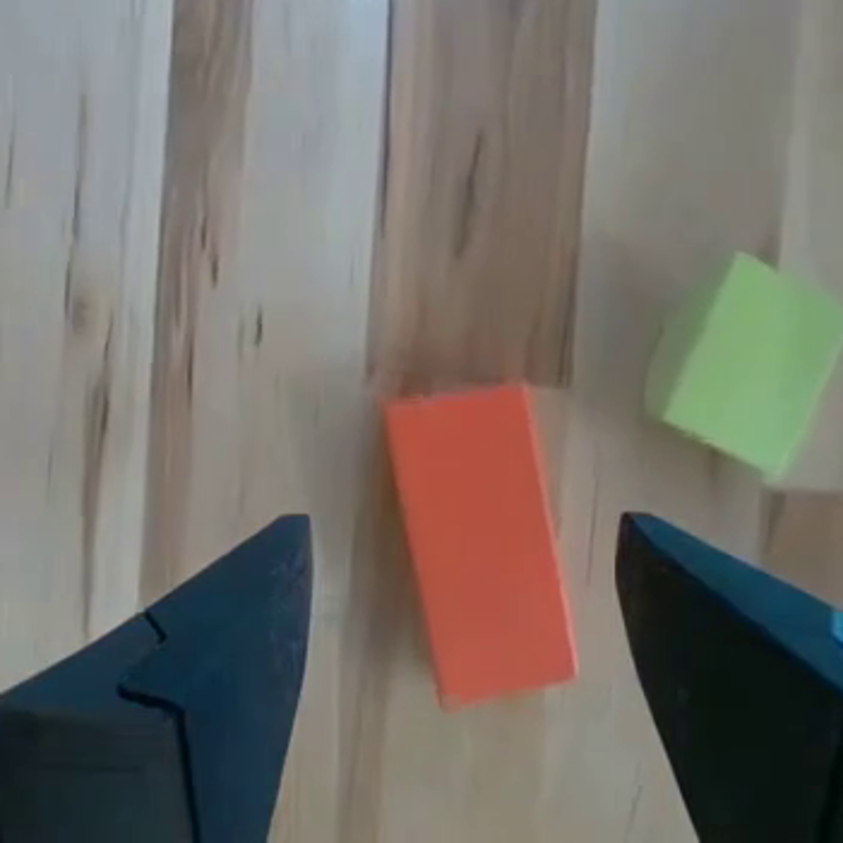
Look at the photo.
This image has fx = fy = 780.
Operator: Tell me how long the orange-red block seen at (467, 462) is, end to end. Use mm. No need to be exact.
Robot: About 59 mm.
Operator: Width of the orange-red block seen at (467, 462) please. Use mm. No need to be exact.
Robot: About 27 mm.
Operator: Does the small green block seen at (755, 337) surpass 68 mm in width? (Y/N)
Robot: N.
Operator: How far back from the lens is the orange-red block seen at (467, 462)? Use mm. No need to be exact.
Robot: About 150 mm.
Operator: Estimate the camera's range to the small green block seen at (755, 337). Use mm. No need to be exact.
Robot: About 150 mm.
